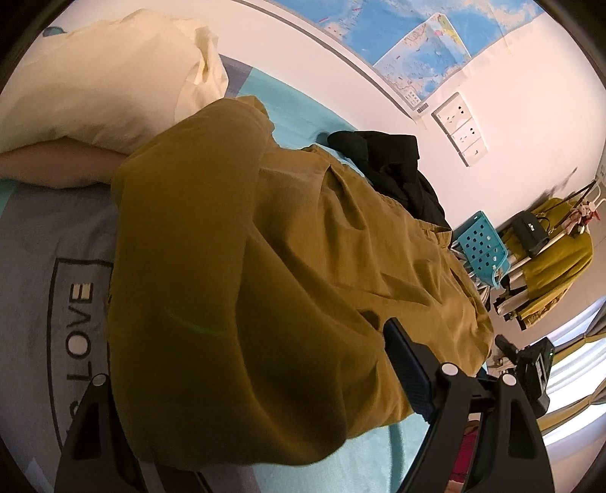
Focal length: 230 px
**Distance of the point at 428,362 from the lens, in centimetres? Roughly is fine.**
about 7 centimetres

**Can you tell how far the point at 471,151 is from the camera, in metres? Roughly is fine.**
about 0.44 metres

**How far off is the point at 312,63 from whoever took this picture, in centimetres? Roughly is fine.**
about 26 centimetres

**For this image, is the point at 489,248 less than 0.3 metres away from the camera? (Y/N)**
N

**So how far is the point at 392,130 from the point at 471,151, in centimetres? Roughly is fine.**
about 26 centimetres

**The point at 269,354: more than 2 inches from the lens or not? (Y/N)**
Y

